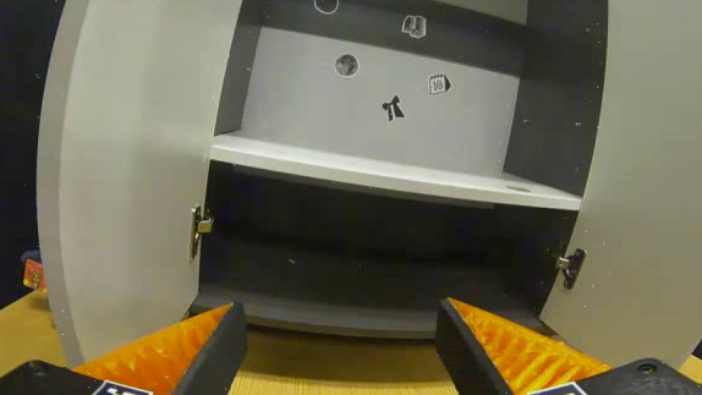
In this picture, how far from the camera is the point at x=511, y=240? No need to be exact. 59 centimeters.
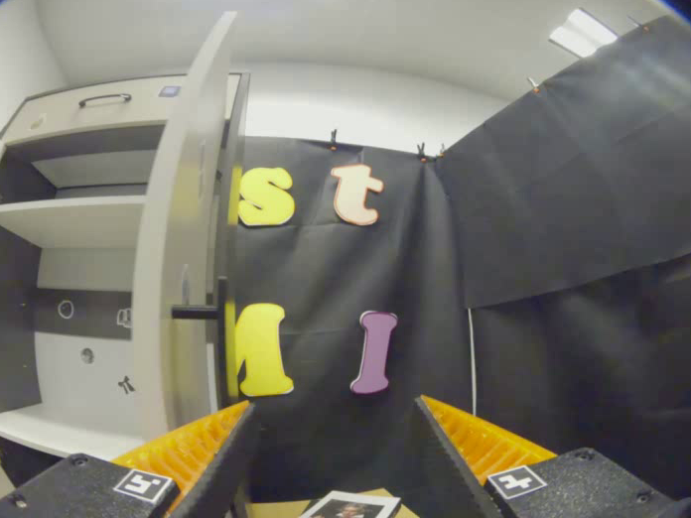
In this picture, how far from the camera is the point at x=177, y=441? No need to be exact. 9 centimeters.
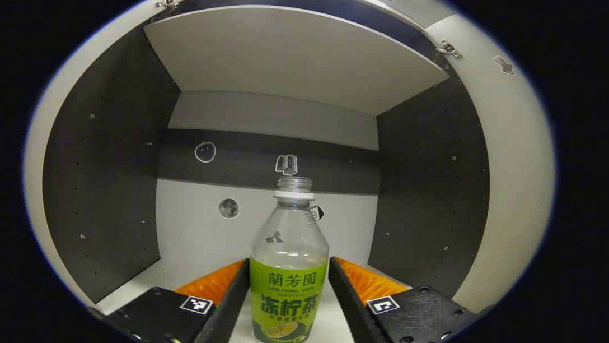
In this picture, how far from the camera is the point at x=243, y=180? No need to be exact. 30 centimeters.
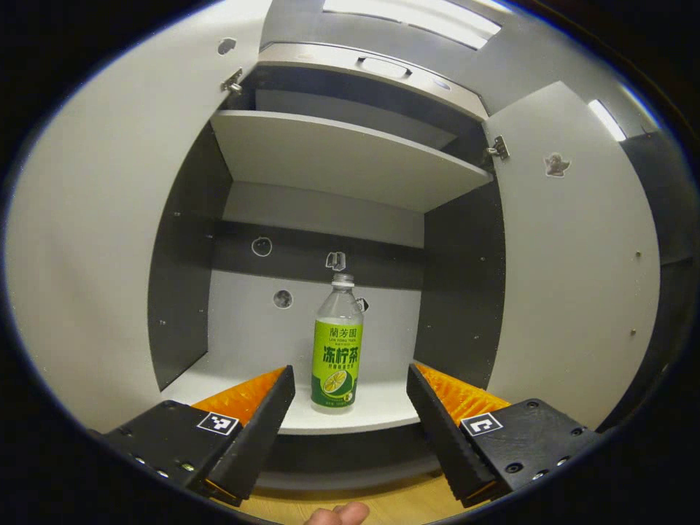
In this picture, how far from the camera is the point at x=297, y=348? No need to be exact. 44 centimeters.
